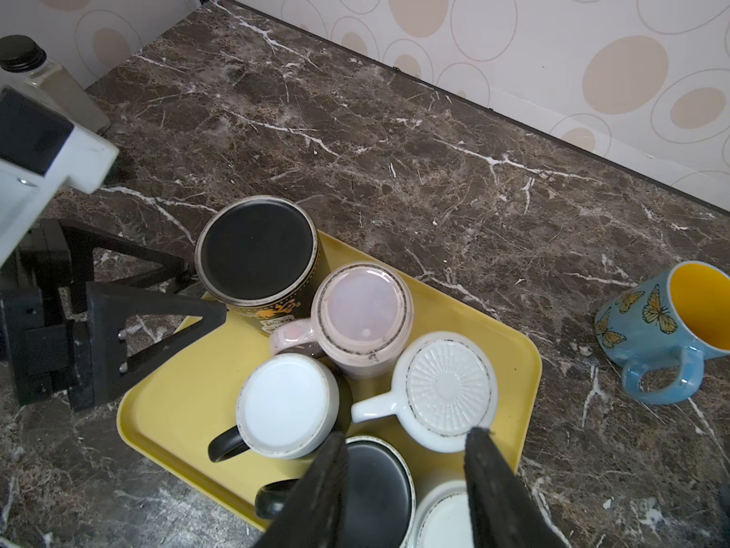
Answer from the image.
Q1. To shift a digital zoom from framing the upended dark mug at (x=294, y=400) to framing the white mug at (x=443, y=394), which horizontal direction must the view pan in the image, right or left?
A1. right

Q2. Which way should I push the white mug at (x=443, y=394) to get it farther from the upended dark mug at (x=294, y=400): left or right, from the camera's view?
A2. right

